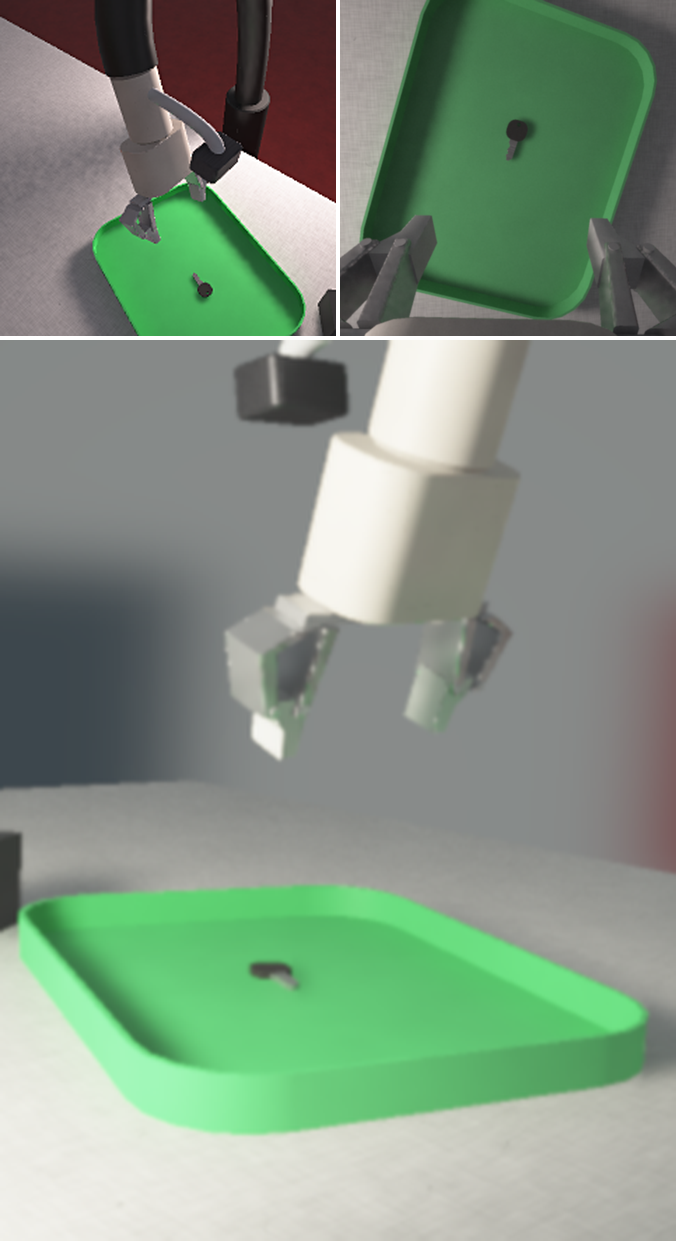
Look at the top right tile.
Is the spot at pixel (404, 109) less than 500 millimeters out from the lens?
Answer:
yes
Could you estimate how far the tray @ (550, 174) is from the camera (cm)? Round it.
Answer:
Estimated at 26 centimeters.
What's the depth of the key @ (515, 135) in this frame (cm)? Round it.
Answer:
Roughly 25 centimeters.
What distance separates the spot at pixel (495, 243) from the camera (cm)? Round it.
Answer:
I'd say 27 centimeters.
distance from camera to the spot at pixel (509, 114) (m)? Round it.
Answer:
Roughly 0.26 meters from the viewpoint.
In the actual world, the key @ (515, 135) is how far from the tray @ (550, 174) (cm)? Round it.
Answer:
approx 5 centimeters
